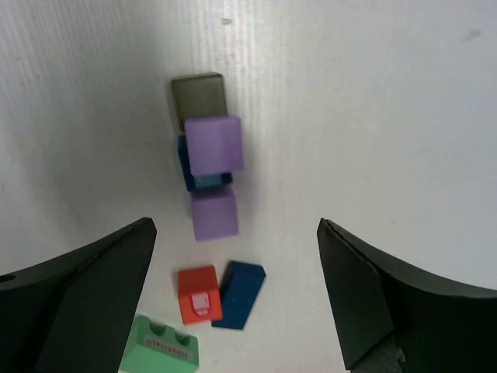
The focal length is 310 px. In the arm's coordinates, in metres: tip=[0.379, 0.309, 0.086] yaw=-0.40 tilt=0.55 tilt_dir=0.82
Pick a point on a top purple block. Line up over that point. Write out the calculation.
Top purple block: pixel (213, 136)
Going straight down, the gripper lands at: (223, 189)
Gap right in the image ~ -0.007 m
Gap up in the image ~ 0.037 m
Image right, in the arm's axes = (cos(yaw), sin(yaw)) = (cos(-0.40), sin(-0.40)) = (0.921, -0.389)
Image up, in the arm's axes = (-sin(yaw), cos(yaw)) = (0.389, 0.921)
Move = gap right * image right + gap up * image up = -0.007 * (0.921, -0.389) + 0.037 * (0.389, 0.921) = (0.008, 0.037) m
Goal = tip + move = (0.379, 0.309) + (0.008, 0.037) = (0.387, 0.346) m
Length of the move = sqrt(0.008**2 + 0.037**2) = 0.038 m
Lined up to begin with (within 0.02 m)? 0.038 >= 0.02, so no
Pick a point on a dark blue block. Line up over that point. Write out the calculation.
Dark blue block: pixel (196, 183)
Going straight down, the gripper lands at: (223, 189)
Gap right in the image ~ -0.017 m
Gap up in the image ~ 0.007 m
Image right, in the arm's axes = (cos(yaw), sin(yaw)) = (cos(-0.40), sin(-0.40)) = (0.921, -0.389)
Image up, in the arm's axes = (-sin(yaw), cos(yaw)) = (0.389, 0.921)
Move = gap right * image right + gap up * image up = -0.017 * (0.921, -0.389) + 0.007 * (0.389, 0.921) = (-0.013, 0.013) m
Goal = tip + move = (0.379, 0.309) + (-0.013, 0.013) = (0.366, 0.322) m
Length of the move = sqrt((-0.013)**2 + 0.013**2) = 0.018 m
Lined up to begin with (within 0.02 m)? 0.018 < 0.02, so yes
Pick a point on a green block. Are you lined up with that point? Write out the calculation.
Green block: pixel (199, 96)
Going straight down, the gripper lands at: (223, 189)
Gap right in the image ~ -0.013 m
Gap up in the image ~ 0.057 m
Image right, in the arm's axes = (cos(yaw), sin(yaw)) = (cos(-0.40), sin(-0.40)) = (0.921, -0.389)
Image up, in the arm's axes = (-sin(yaw), cos(yaw)) = (0.389, 0.921)
Move = gap right * image right + gap up * image up = -0.013 * (0.921, -0.389) + 0.057 * (0.389, 0.921) = (0.010, 0.058) m
Goal = tip + move = (0.379, 0.309) + (0.010, 0.058) = (0.389, 0.367) m
Length of the move = sqrt(0.010**2 + 0.058**2) = 0.059 m
Lined up (within 0.02 m)? 0.059 >= 0.02, so no
